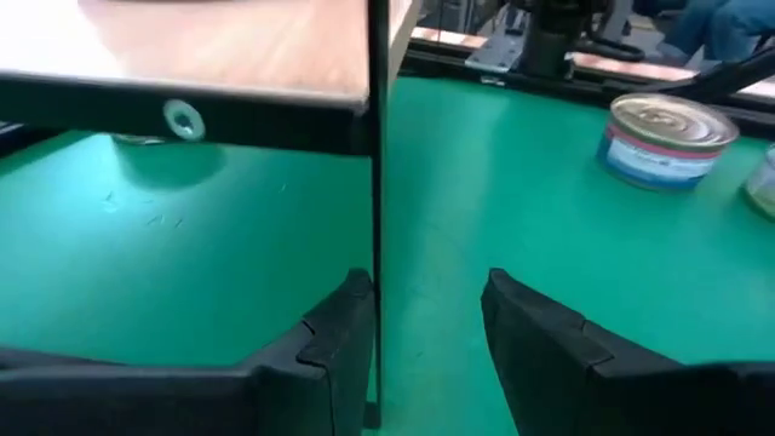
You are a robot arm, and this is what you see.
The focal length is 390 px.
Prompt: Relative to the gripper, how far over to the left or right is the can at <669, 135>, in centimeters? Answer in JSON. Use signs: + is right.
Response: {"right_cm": 19.1}

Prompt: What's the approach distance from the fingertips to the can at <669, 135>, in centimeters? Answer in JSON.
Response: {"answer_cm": 19.1}

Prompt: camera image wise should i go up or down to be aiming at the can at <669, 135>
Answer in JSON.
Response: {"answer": "up"}

